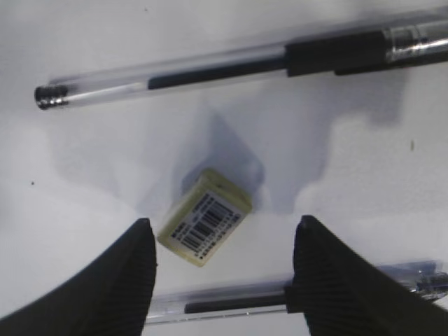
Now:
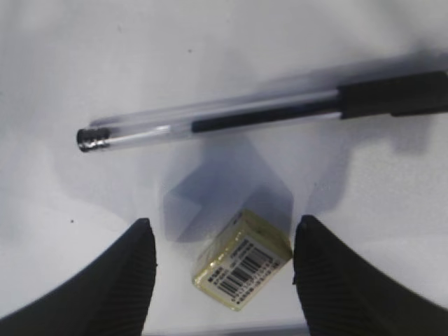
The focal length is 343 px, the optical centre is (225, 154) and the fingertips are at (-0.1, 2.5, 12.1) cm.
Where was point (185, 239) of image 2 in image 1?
[151, 197]
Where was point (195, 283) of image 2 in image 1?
[159, 239]
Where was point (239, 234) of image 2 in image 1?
[201, 189]
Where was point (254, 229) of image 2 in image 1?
[214, 183]
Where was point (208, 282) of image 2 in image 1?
[171, 237]
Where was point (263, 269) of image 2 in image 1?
[224, 222]
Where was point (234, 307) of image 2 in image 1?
[198, 262]
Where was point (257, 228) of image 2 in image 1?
[218, 183]
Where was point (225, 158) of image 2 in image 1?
[183, 115]
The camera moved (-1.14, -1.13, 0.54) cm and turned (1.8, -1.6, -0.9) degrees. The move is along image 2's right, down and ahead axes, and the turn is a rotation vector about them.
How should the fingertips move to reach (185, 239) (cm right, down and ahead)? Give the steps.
Same point in image 1: (151, 197)
Lens distortion: small
Corrected for the turn = (151, 197) rotated by (-1.8, 1.6, 0.9) degrees = (160, 207)
Parallax in y = 207 - 239 = -32 px
Pixels from centre = 207 - 154 = 53 px
Depth = (focal length · move down - pixels from centre · move ahead) / parallax = (343 · (-1.13) - 53 · 0.54) / (-32) = (-387.59 - 28.62) / (-32) = -416.21 / (-32) = 13.0 cm
Right of the camera = (x - centre x) · depth / focal length = (185 - 225) · 13.0 / 343 = -1.5 cm
Down from the camera = (y - centre y) · depth / focal length = (239 - 154) · 13.0 / 343 = 3.2 cm
Offset = (right, down, depth) - fingertips = (-1.5, 3.2, 13.0) - (-0.1, 2.5, 12.1) = (-1.4, 0.7, 0.9) cm
Would the fingertips close on that exact spot? maybe
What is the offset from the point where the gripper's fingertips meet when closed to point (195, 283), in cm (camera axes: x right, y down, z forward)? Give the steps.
Same point in image 1: (159, 239)
Lens distortion: small
Corrected for the turn = (159, 239) rotated by (-1.8, 1.6, 0.9) degrees = (167, 249)
Parallax in y = 249 - 283 = -34 px
Pixels from centre = 249 - 154 = 95 px
Depth = (focal length · move down - pixels from centre · move ahead) / parallax = (343 · (-1.13) - 95 · 0.54) / (-34) = (-387.59 - 51.3) / (-34) = -438.89 / (-34) = 12.9 cm
Right of the camera = (x - centre x) · depth / focal length = (195 - 225) · 12.9 / 343 = -1.1 cm
Down from the camera = (y - centre y) · depth / focal length = (283 - 154) · 12.9 / 343 = 4.9 cm
Offset = (right, down, depth) - fingertips = (-1.1, 4.9, 12.9) - (-0.1, 2.5, 12.1) = (-1.0, 2.4, 0.8) cm
Would the fingertips close on that exact spot? no
